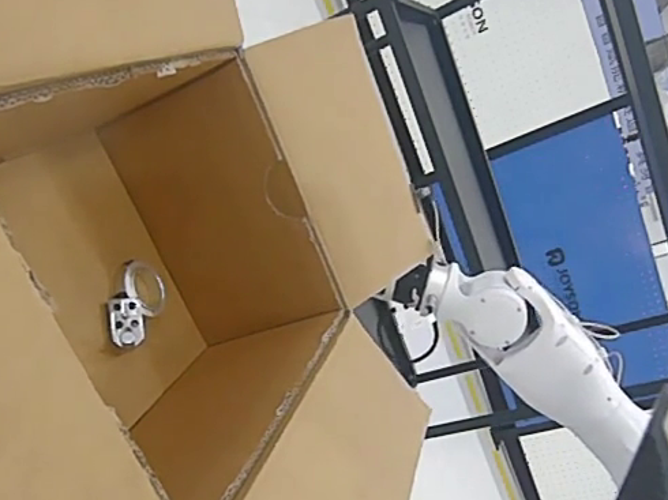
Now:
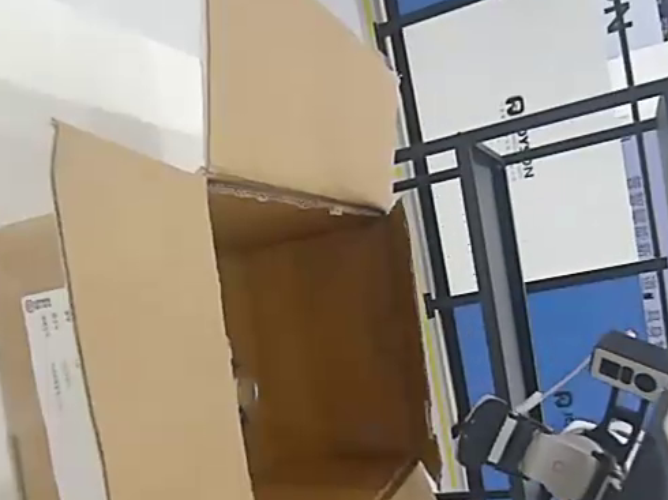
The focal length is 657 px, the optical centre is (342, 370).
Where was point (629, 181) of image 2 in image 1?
[591, 20]
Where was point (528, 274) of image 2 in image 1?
[490, 136]
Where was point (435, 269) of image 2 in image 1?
[404, 149]
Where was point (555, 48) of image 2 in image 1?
out of view
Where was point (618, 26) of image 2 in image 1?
out of view
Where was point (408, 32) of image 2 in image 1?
out of view
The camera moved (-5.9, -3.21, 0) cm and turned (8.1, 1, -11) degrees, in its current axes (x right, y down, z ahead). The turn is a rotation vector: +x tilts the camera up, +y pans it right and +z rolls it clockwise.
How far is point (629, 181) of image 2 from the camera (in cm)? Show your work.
In image 1: (591, 20)
Lens distortion: too large to triangulate
Depth: about 295.2 cm
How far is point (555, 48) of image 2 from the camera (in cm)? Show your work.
In image 1: out of view, so can't triangulate
Depth: about 297.1 cm
